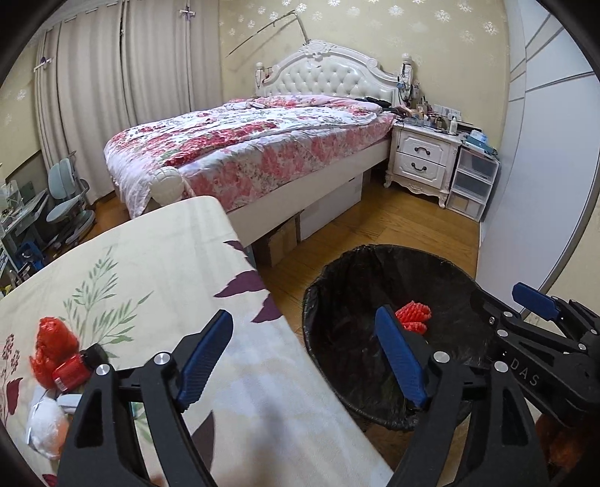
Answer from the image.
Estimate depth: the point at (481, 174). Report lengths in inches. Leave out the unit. 48.1
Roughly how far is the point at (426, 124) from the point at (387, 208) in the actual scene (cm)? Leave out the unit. 79.1
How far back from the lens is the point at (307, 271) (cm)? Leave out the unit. 109.5
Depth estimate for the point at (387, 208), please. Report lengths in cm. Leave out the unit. 152.0
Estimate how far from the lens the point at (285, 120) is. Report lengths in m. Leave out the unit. 0.867
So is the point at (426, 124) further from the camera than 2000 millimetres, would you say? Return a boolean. false
